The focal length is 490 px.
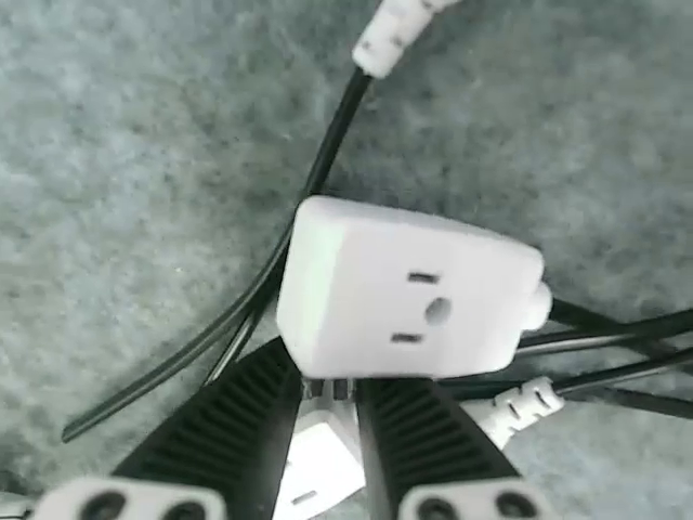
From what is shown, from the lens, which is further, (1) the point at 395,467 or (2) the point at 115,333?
(2) the point at 115,333

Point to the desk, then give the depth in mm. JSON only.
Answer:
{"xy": [130, 163], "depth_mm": 103}

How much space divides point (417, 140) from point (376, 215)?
0.078 ft

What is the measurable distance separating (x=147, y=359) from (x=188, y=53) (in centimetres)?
7.5

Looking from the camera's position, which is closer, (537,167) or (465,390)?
(537,167)

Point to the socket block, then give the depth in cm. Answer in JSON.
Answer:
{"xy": [410, 304], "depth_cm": 9.3}

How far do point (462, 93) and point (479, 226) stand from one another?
29 mm

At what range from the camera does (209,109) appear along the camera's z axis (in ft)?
0.322

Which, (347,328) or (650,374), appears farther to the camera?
(650,374)

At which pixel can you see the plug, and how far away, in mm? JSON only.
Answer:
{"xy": [315, 467], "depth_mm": 126}

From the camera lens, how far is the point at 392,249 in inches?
3.39

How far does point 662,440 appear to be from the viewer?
5.34 inches

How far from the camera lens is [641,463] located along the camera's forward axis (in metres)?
0.140

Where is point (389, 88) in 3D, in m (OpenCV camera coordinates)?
(0.006, -0.034, 0.096)

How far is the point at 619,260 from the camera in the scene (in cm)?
11.2

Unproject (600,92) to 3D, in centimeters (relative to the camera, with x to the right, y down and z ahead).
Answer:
(4.8, -3.3, 9.6)

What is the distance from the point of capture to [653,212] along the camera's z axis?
0.106 meters

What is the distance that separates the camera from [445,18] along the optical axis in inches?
3.56

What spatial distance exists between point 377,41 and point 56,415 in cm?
12.8

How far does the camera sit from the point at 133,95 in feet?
0.318
